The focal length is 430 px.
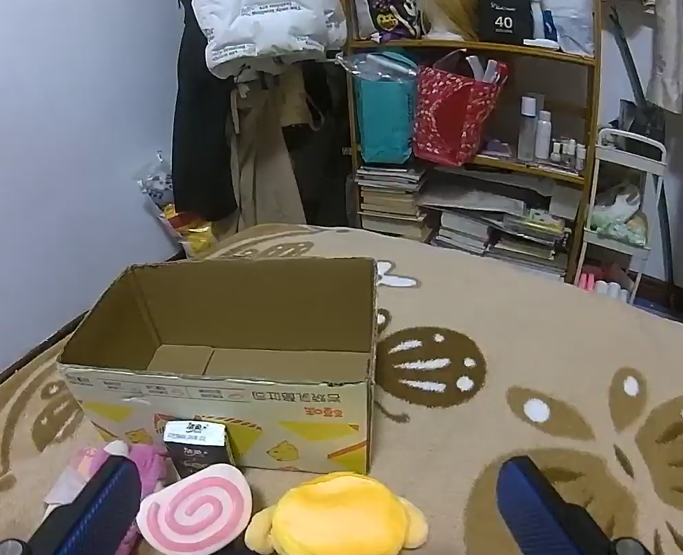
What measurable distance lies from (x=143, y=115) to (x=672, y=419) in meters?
1.477

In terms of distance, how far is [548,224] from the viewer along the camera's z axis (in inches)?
44.17

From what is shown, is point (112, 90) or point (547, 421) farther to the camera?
point (112, 90)

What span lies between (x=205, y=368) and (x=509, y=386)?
30.5cm

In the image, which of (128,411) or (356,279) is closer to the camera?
(128,411)

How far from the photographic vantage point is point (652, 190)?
106.9cm

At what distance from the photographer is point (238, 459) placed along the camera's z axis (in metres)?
0.313

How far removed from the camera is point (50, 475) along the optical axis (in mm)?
295

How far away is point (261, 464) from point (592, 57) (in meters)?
1.111

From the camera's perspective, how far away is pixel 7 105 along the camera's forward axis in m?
0.827

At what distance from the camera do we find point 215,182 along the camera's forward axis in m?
1.214

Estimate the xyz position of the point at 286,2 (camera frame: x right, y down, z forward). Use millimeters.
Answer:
(-117, -657, 849)

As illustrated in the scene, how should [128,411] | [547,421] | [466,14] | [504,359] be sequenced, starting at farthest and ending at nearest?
1. [466,14]
2. [504,359]
3. [547,421]
4. [128,411]

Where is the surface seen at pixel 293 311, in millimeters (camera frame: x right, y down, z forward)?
(-45, 32, 401)

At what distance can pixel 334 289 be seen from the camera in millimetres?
383

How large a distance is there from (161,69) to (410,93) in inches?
31.85

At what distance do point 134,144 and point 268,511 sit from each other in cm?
128.9

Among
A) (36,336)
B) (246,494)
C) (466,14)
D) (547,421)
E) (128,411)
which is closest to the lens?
(246,494)

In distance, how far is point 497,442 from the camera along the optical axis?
325mm

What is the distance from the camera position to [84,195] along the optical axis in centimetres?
111.5

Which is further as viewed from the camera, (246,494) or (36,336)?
(36,336)

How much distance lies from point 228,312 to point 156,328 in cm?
9.3

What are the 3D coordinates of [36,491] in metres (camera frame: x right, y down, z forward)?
(-0.279, 0.185, 0.276)
